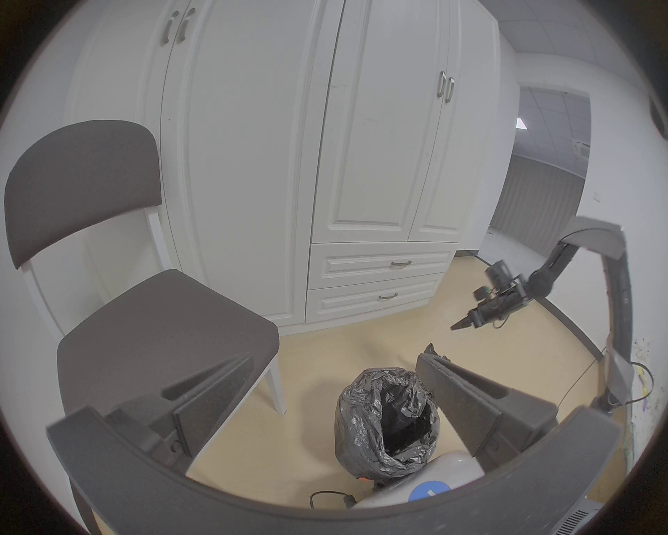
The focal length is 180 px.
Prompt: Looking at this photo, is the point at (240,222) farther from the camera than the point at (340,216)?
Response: No

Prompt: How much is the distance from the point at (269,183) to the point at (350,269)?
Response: 40.4 cm

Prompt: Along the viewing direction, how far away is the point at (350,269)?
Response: 66.8 cm

